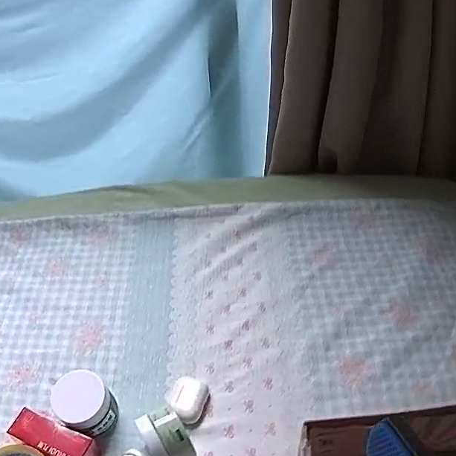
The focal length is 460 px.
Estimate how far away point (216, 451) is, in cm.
50.1
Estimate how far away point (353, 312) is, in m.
0.601
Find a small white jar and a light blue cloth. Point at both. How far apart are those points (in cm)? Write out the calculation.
Small white jar: at (82, 403), depth ≈ 51.1 cm
Light blue cloth: at (79, 37), depth ≈ 85.9 cm
Gap in the image plane ≈ 68.4 cm
Depth gap = 85.9 − 51.1 = 34.8 cm
Straight-line distance = √(gap in the image plane² + depth gap²) = √(68.4² + 34.8²) = 76.7 cm
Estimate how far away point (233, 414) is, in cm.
53.0
